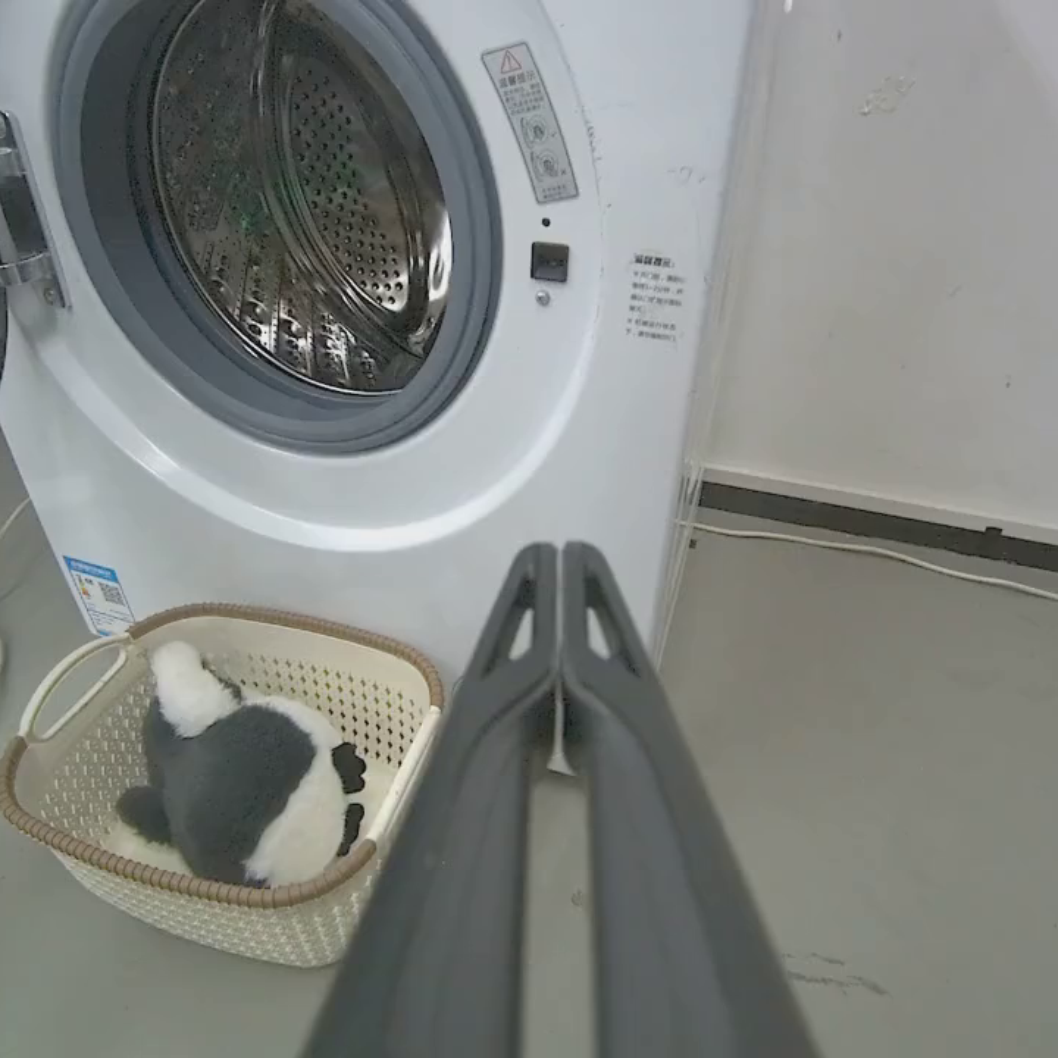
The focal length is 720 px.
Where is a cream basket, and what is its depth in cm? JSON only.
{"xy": [353, 673], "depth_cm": 64.0}
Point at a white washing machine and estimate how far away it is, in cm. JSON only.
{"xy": [315, 232], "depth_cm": 76.8}
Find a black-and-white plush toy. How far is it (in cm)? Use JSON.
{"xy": [256, 773], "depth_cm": 54.6}
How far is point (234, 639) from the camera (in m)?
0.655
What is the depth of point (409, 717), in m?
0.635
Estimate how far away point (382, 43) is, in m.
0.388
